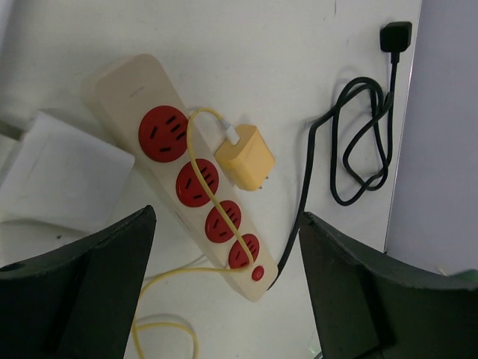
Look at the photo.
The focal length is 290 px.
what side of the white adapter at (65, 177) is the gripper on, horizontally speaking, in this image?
right
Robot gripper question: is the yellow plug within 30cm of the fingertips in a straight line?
yes
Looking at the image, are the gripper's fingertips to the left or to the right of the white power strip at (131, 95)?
right
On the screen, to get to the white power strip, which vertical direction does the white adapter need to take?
up
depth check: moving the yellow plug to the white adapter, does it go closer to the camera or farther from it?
closer
